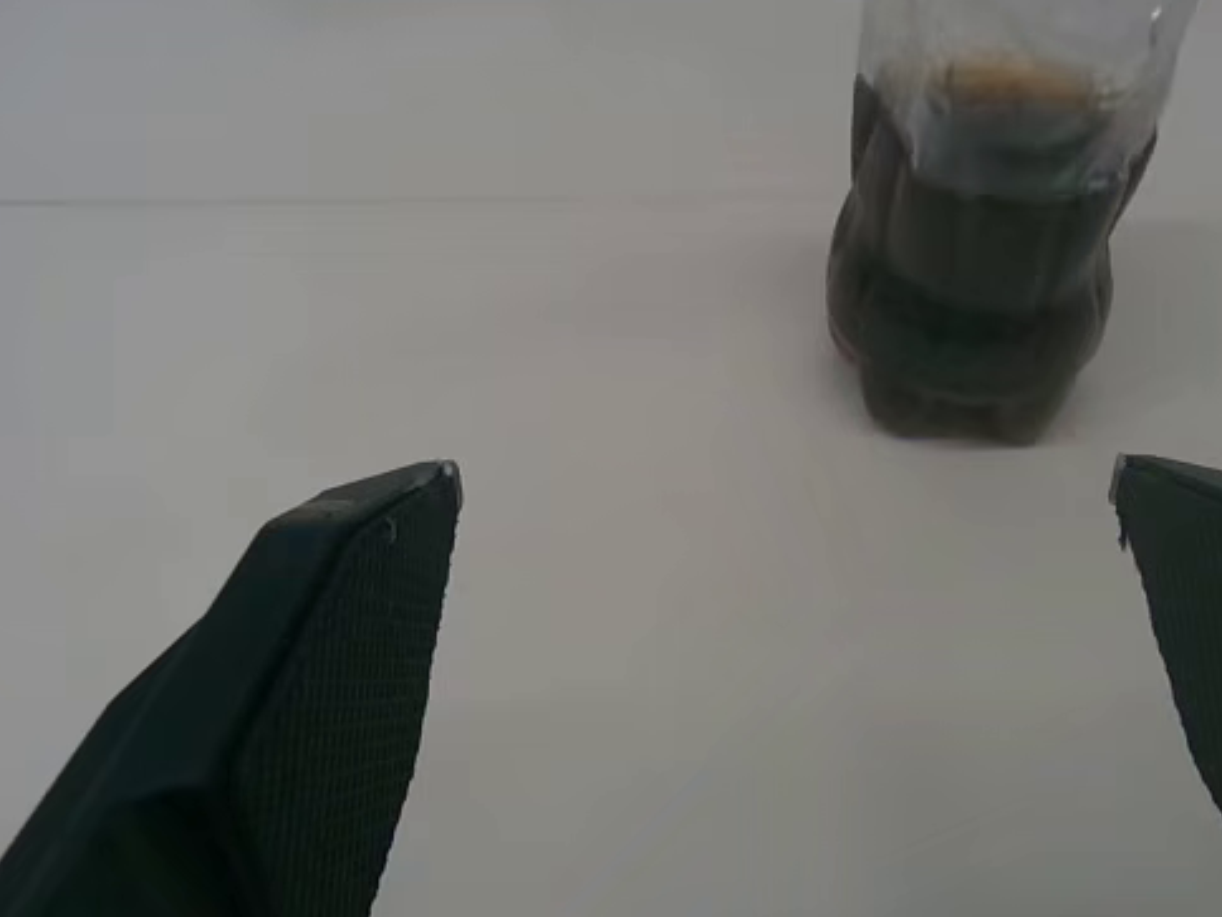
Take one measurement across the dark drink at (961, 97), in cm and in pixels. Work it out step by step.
Physical span: about 5.9 cm
Endpoints: (854, 86), (1161, 119)
Apparent span = sqrt((1161 - 854)^2 + (119 - 86)^2) = 309 px
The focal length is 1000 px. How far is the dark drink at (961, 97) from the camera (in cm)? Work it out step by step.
Depth = focal length * physical span / apparent span = 1000 * 5.9 / 309 = 19.1 cm
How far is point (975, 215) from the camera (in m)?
0.185
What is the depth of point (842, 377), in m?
0.249
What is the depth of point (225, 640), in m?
0.064
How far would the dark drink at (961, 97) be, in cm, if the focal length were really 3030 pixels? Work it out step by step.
Depth = focal length * physical span / apparent span = 3030 * 5.9 / 309 = 57.9 cm
